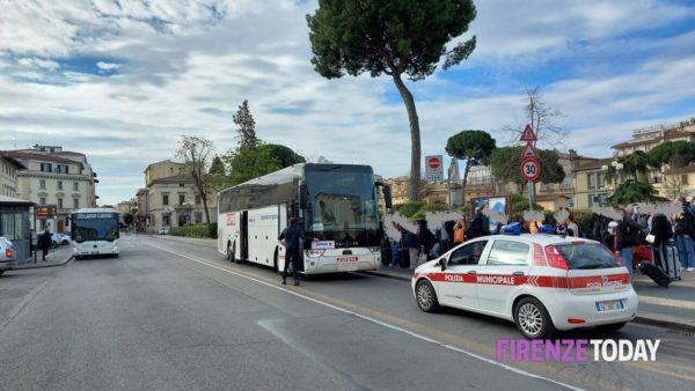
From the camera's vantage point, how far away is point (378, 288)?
13.5m

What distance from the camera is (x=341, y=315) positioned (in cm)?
977

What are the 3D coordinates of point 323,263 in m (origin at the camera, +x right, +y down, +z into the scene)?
(-0.65, 1.85, 14.54)

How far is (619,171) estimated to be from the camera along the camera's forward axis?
3117 cm

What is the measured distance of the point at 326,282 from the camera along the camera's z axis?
49.0 ft

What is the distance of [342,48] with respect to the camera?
2491 cm

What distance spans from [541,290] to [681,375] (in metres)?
1.91

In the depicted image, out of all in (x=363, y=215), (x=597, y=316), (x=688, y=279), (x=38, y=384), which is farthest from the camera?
(x=363, y=215)

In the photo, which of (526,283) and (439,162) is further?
(439,162)

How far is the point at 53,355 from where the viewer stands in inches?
284

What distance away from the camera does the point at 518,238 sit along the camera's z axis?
27.1 feet

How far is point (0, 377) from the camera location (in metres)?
6.27

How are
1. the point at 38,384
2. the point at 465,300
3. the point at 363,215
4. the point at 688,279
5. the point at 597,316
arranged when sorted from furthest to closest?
the point at 363,215 → the point at 688,279 → the point at 465,300 → the point at 597,316 → the point at 38,384

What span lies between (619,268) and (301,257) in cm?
888

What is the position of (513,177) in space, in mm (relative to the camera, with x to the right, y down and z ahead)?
(16950, -1831, 54438)

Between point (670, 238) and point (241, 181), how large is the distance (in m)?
36.7

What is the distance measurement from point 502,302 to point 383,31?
61.7 feet

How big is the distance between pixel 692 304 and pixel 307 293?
25.6ft

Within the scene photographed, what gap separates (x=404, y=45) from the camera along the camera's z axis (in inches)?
916

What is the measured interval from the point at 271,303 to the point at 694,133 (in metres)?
72.0

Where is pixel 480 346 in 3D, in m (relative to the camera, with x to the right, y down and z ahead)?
(1.81, 2.06, 7.29)

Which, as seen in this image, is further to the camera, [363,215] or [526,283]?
[363,215]

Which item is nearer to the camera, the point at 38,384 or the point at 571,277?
the point at 38,384
